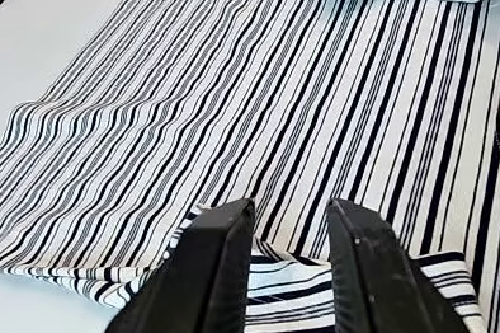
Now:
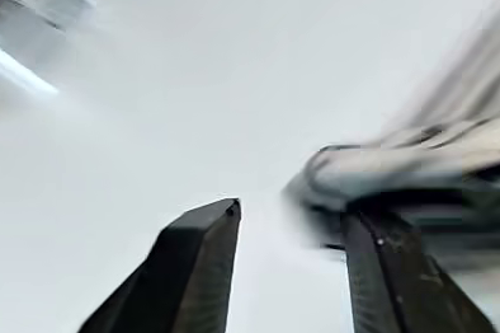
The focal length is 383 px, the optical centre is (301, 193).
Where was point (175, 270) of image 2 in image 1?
on the gripper
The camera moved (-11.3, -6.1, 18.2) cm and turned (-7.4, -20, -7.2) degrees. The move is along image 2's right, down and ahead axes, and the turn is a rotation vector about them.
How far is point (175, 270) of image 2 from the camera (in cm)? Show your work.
In image 1: it moves with the camera, so can't triangulate
Depth by eye ≈ 6.5 cm
